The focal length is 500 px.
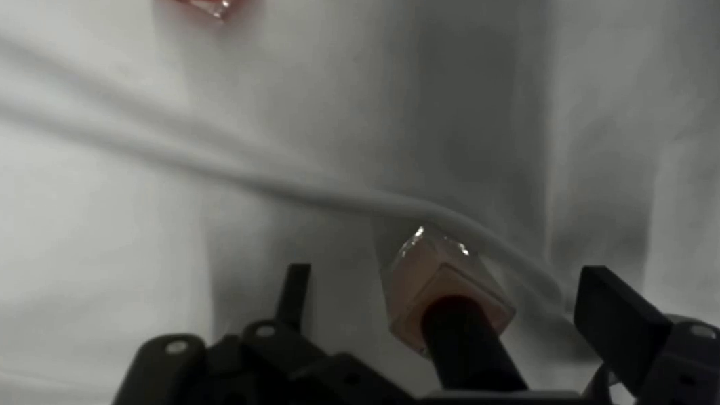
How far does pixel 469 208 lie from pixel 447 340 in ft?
0.203

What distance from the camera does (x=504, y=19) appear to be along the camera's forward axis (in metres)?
0.157

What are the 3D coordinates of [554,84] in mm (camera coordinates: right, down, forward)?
(63, -38, 163)

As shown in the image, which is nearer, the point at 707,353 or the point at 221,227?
the point at 707,353

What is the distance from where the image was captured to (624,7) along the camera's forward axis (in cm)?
15.7

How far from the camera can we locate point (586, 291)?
154 millimetres

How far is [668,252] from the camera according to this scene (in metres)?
0.178

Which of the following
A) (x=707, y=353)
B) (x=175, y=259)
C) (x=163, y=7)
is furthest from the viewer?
(x=175, y=259)

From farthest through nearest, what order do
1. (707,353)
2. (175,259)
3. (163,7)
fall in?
(175,259) > (163,7) > (707,353)

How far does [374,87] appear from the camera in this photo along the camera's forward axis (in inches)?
6.37

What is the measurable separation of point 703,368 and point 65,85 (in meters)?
0.186

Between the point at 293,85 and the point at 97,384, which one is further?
the point at 97,384

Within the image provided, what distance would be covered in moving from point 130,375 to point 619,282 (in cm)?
12.8

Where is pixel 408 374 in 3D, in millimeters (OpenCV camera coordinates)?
(18, 65, 187)

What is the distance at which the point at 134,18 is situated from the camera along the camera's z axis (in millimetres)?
155

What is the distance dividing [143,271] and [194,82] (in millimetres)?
69

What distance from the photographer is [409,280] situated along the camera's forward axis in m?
0.149

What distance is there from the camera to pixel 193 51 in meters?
0.158

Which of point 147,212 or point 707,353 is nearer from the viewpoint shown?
point 707,353

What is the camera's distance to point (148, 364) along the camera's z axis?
101mm

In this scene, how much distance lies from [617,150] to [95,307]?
0.190 meters

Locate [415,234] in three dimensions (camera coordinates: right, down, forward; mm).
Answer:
(19, 11, 174)

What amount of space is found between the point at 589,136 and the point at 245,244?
0.400 feet
